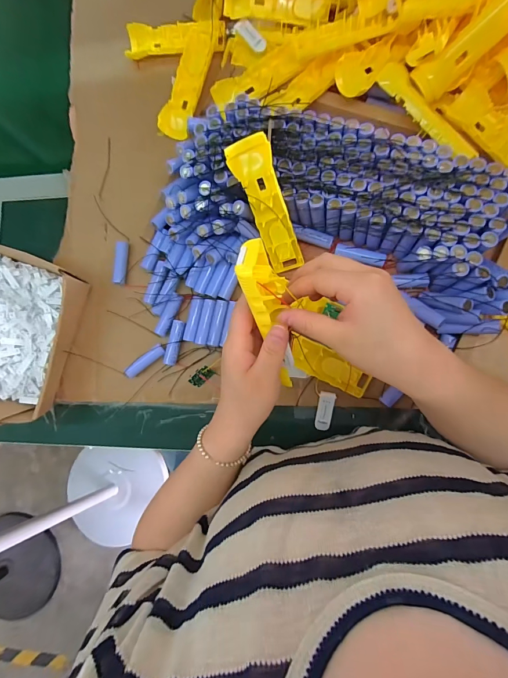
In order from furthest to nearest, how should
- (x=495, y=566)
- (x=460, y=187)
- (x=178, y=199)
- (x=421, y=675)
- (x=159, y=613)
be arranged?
(x=178, y=199) → (x=460, y=187) → (x=159, y=613) → (x=495, y=566) → (x=421, y=675)

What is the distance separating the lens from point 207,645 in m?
0.200

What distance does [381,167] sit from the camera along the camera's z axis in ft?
1.285

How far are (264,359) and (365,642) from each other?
188 millimetres

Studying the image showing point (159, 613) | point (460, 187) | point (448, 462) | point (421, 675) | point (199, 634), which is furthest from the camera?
point (460, 187)

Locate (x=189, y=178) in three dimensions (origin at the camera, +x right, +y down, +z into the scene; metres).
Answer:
(-0.086, -0.213, 0.437)

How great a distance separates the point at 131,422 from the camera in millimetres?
500

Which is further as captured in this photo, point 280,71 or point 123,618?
point 280,71

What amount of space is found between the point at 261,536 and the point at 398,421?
0.299 metres

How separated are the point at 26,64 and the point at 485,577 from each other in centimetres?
152.0

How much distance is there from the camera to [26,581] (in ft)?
3.956

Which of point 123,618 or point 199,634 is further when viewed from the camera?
point 123,618

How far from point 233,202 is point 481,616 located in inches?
17.03

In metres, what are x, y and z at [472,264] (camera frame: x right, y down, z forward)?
(0.244, -0.083, 0.367)

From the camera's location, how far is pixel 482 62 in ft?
1.367

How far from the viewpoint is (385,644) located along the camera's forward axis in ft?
0.565

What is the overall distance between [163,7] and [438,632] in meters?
0.879

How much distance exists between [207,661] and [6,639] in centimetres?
165.3

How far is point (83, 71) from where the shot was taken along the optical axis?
0.547 metres

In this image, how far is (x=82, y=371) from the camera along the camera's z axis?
0.506 metres

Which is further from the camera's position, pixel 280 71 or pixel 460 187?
pixel 280 71

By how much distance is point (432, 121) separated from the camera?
40.3cm

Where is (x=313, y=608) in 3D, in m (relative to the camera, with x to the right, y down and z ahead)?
(0.035, 0.157, 0.193)
